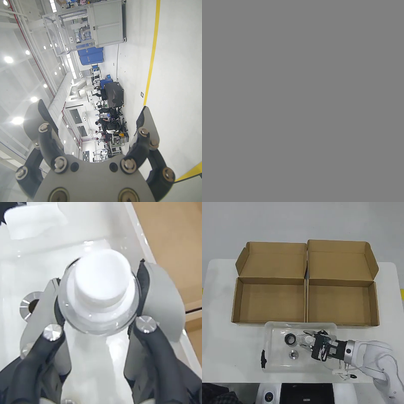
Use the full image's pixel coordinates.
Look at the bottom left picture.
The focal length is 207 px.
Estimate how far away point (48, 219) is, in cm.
26.7
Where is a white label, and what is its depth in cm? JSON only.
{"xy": [34, 221], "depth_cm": 26.3}
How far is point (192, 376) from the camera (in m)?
0.077
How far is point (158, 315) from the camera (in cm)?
10.1
